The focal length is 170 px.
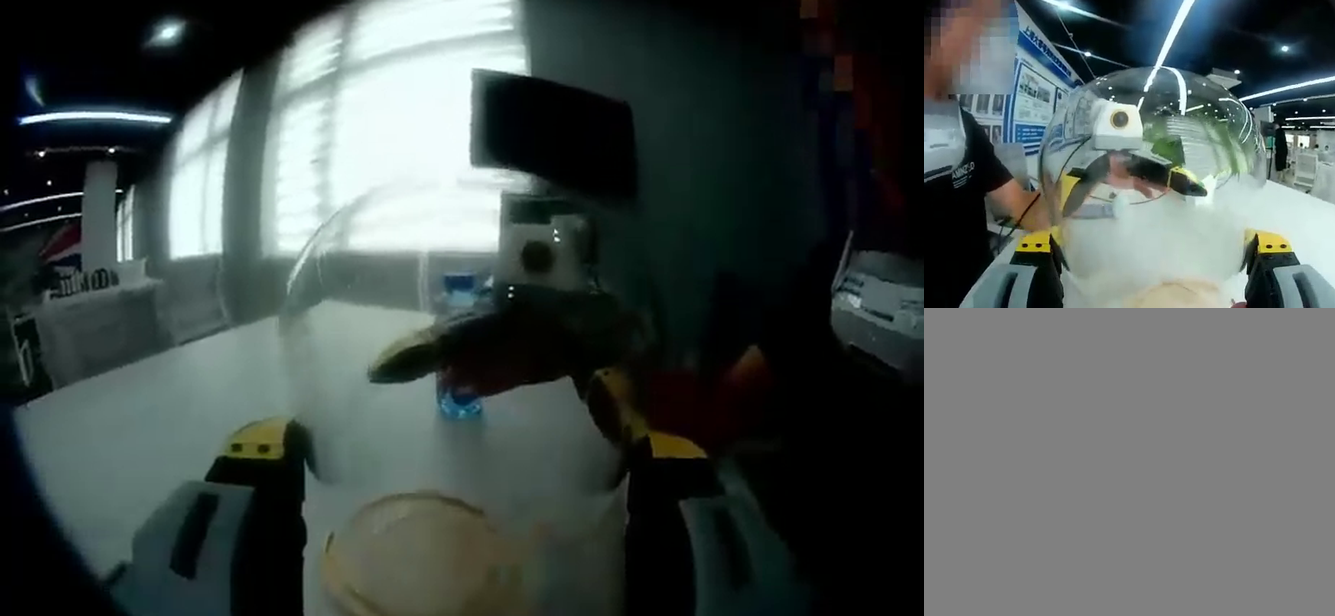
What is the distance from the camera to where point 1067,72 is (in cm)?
326.9

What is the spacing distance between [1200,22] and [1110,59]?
2.306 m

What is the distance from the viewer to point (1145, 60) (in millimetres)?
3372

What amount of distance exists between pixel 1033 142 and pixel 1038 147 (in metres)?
0.165

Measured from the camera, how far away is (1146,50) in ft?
9.651

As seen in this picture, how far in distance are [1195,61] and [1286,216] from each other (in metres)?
3.734

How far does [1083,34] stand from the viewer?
256.4cm

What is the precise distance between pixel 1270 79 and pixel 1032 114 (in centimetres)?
493.5

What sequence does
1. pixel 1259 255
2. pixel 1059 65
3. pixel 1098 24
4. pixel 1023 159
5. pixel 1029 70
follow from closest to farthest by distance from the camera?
1. pixel 1259 255
2. pixel 1023 159
3. pixel 1029 70
4. pixel 1098 24
5. pixel 1059 65

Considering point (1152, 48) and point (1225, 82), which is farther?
point (1225, 82)

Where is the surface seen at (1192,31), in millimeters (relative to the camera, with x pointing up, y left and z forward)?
(2143, -993, 2127)

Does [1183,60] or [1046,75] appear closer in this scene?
[1046,75]

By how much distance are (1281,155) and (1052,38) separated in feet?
17.745

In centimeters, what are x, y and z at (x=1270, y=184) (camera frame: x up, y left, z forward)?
(-19.2, -82.3, 70.8)

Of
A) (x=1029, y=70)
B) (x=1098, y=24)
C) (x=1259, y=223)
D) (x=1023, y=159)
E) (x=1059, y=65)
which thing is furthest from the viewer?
(x=1059, y=65)

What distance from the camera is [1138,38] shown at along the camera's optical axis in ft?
8.450

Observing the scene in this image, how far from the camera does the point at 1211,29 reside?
76.67 inches

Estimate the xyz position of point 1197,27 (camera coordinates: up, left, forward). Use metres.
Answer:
(2.136, -1.042, 1.983)

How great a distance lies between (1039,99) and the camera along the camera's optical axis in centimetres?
231.6

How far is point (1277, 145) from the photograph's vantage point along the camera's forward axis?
2.701 metres

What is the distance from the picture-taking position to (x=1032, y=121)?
2206 millimetres

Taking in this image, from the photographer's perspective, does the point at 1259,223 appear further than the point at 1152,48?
No

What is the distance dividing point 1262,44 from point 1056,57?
3829 mm
